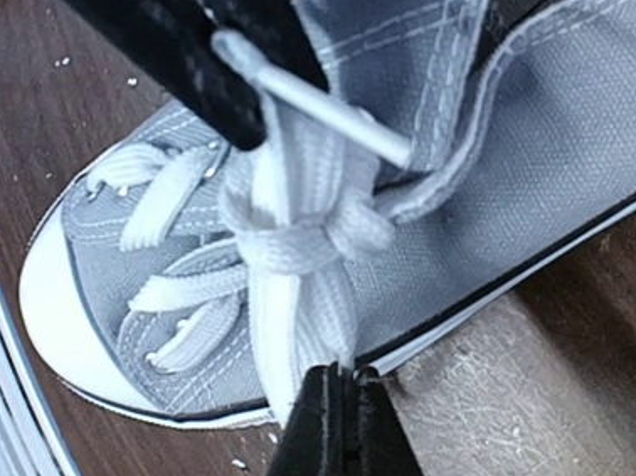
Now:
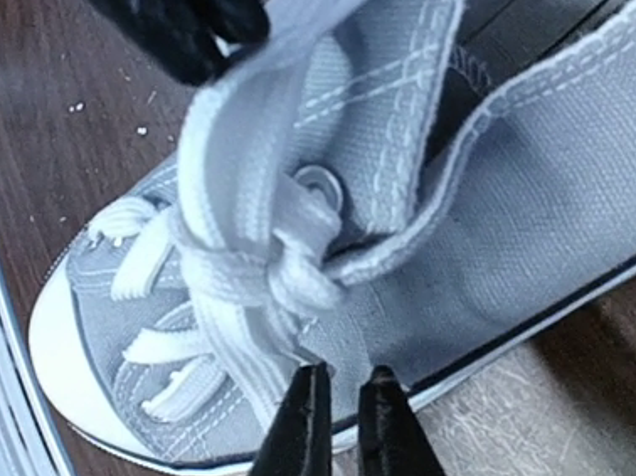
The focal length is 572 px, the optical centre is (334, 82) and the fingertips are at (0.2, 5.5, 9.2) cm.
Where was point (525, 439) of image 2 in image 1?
[527, 377]
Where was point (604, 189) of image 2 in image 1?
[615, 123]
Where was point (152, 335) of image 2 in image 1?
[162, 282]
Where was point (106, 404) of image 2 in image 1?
[107, 358]
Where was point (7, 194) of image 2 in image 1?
out of view
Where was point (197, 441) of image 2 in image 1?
[202, 391]
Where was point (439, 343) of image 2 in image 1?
[451, 280]
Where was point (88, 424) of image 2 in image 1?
[85, 382]
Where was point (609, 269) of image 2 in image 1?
[619, 201]
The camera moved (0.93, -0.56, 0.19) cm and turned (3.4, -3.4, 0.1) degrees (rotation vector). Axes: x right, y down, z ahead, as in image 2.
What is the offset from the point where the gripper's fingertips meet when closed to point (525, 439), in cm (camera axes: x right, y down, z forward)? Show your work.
In image 1: (527, 377)
Lens distortion: too large to triangulate
Estimated depth ≈ 11.0 cm
Right of the camera ≈ 4.5 cm
Down from the camera ≈ 8.3 cm
From the fingertips = (right, down, depth) − fingertips = (4.5, 8.3, 11.0) − (0.2, 5.5, 9.2) = (4.3, 2.8, 1.8) cm
Between the fingers? no
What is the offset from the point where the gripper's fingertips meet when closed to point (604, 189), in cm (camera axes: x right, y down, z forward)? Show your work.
In image 1: (615, 123)
Lens distortion: noticeable, but triangulation still works here
Corrected for the turn = (615, 123) rotated by (-3.4, 3.4, -0.1) degrees = (660, 159)
Shift in x = 660 − 604 = 56 px
Pixels from centre = 660 − 334 = 326 px
Depth = (focal length × move right − pixels from centre × move ahead) / shift = (572 × 0.93 − 326 × 0.19) / 56 = (531.96 − 61.94) / 56 = 470.02 / 56 = 8.4 cm
Right of the camera ≈ 4.4 cm
Down from the camera ≈ 1.7 cm
From the fingertips = (right, down, depth) − fingertips = (4.4, 1.7, 8.4) − (0.2, 5.5, 9.2) = (4.2, -3.8, -0.8) cm
Between the fingers? no
